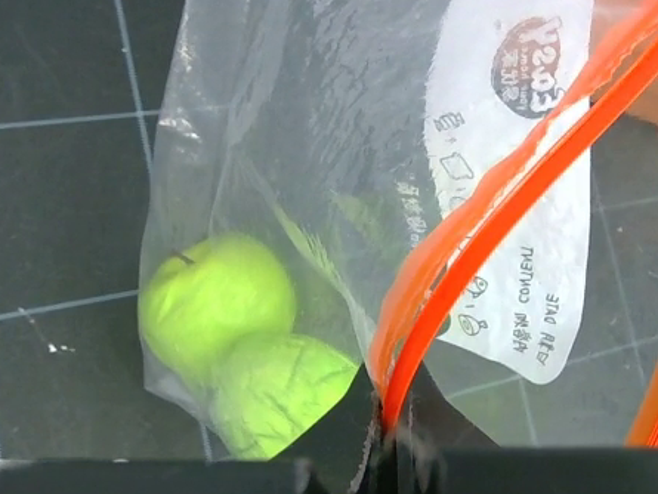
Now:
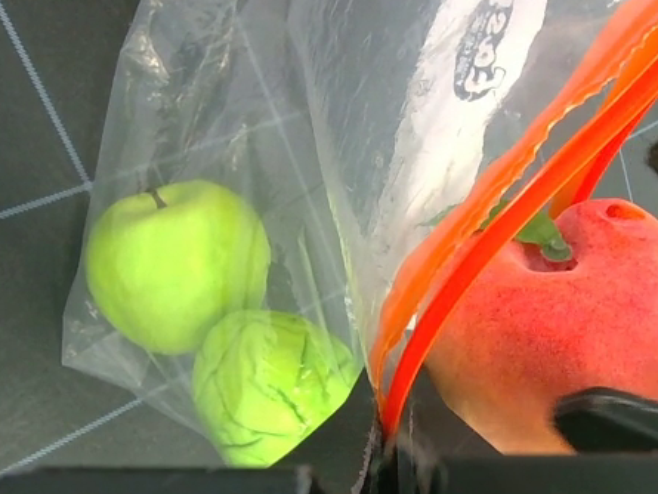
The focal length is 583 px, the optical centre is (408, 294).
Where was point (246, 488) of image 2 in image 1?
on the gripper
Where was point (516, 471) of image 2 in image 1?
on the gripper
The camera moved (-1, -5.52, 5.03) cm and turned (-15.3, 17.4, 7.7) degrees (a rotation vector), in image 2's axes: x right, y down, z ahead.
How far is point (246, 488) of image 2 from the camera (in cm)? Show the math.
Same point in image 1: it moves with the camera, so can't triangulate
Depth ≈ 3.3 cm
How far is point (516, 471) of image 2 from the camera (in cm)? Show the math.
Same point in image 1: it moves with the camera, so can't triangulate
Depth ≈ 3.4 cm
